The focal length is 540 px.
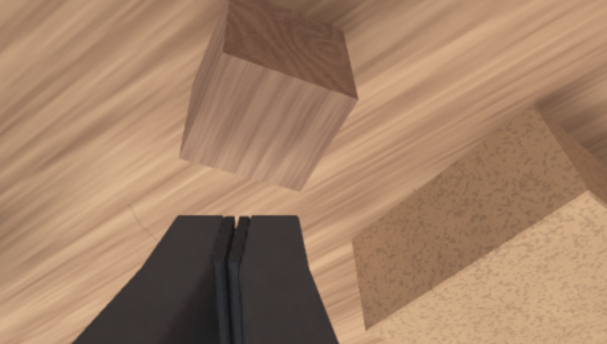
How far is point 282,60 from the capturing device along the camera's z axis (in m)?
0.121

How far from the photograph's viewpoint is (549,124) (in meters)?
0.164

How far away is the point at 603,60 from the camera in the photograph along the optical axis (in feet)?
0.520

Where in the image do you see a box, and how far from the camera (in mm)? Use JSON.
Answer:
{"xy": [523, 262], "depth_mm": 160}

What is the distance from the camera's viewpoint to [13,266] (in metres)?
0.211

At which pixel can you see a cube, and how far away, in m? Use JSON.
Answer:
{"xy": [268, 93], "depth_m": 0.121}

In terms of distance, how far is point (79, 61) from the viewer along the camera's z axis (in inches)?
5.89

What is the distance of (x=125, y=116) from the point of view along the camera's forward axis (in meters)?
0.164

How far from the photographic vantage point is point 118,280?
0.727 ft

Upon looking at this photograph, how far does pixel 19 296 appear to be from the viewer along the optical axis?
0.225m
